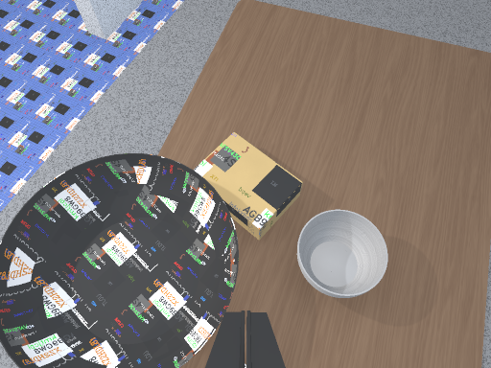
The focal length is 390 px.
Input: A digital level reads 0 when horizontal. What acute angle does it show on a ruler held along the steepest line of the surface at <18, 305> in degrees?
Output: 60
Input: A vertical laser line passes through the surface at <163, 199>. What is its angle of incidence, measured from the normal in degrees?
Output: 47
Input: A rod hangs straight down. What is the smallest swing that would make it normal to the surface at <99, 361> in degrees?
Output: 47
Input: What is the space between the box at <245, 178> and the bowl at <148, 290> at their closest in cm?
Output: 1.7
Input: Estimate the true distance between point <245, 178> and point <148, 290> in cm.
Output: 17.3
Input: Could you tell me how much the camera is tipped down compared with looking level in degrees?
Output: 63
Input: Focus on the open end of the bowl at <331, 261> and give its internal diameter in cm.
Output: 9.2
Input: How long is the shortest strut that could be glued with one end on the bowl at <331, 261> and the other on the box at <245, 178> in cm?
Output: 3.8
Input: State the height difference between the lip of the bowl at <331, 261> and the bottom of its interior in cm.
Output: 5.0
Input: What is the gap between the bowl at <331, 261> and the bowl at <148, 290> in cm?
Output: 6.6
